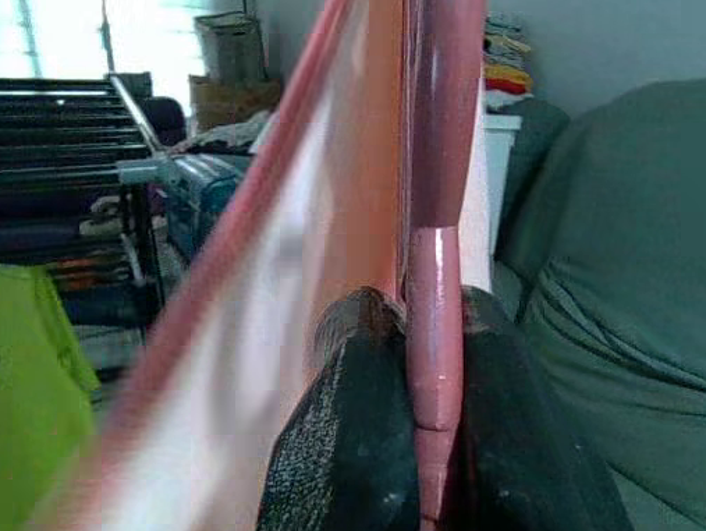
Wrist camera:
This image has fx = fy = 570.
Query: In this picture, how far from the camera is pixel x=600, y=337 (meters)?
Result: Around 0.788 m
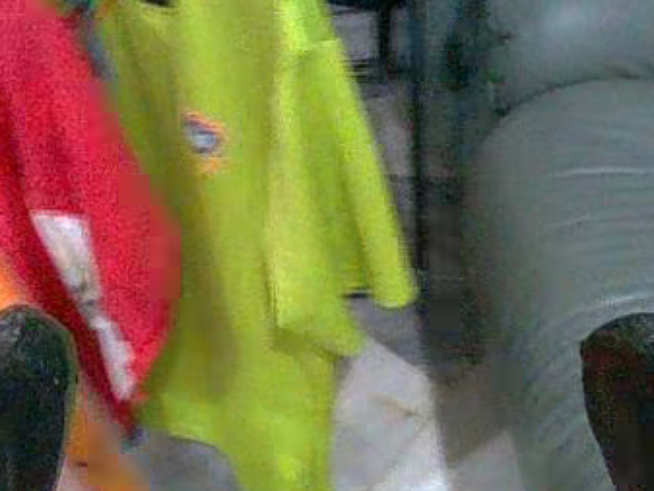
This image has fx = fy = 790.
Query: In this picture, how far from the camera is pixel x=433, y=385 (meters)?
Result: Around 1.022 m
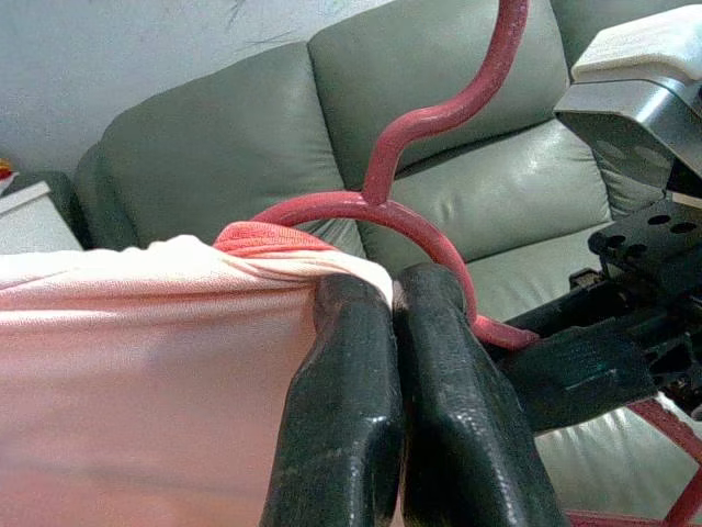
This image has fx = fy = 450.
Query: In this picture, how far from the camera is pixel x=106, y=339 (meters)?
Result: Around 0.106 m
